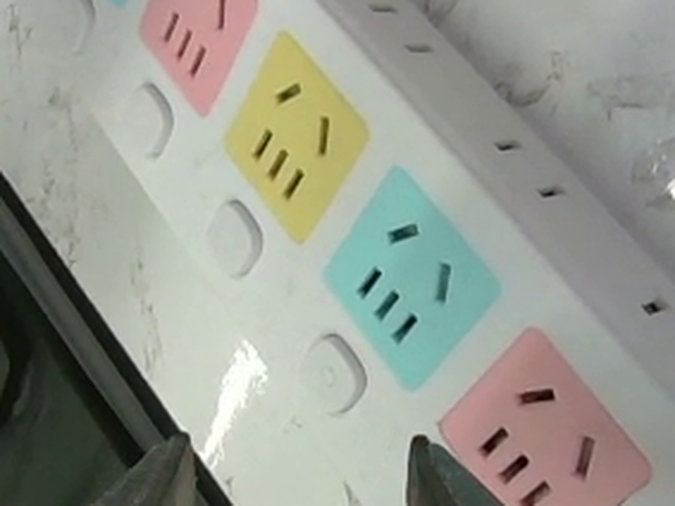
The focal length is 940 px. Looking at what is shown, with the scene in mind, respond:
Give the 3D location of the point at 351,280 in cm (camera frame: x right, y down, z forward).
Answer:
(0.3, 0.6, 19.8)

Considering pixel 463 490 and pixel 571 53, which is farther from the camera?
pixel 571 53

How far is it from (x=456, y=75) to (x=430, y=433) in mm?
73

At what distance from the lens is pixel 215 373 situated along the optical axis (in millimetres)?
286

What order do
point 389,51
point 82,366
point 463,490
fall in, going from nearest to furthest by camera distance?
point 463,490 < point 389,51 < point 82,366

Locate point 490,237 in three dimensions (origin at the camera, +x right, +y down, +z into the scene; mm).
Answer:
(28, -3, 173)

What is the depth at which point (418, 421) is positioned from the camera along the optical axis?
0.19 m

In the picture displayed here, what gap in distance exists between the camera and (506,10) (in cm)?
19.9

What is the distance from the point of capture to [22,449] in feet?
1.23

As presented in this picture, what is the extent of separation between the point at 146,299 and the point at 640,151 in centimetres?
17.6

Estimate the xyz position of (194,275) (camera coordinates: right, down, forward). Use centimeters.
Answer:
(-4.4, 0.7, 28.5)

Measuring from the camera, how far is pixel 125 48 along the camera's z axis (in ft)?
0.80

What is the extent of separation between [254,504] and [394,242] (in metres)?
0.13

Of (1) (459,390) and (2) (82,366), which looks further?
(2) (82,366)

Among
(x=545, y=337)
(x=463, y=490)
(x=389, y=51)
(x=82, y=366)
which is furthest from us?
(x=82, y=366)

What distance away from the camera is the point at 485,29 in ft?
0.67

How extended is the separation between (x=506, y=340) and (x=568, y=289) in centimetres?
1.6

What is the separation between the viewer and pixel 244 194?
217 millimetres

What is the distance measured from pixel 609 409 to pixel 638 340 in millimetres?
13

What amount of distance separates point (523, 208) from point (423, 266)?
0.92 inches

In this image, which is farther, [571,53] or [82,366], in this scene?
[82,366]

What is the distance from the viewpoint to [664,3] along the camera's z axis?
0.18 meters

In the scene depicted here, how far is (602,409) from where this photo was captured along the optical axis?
0.528ft
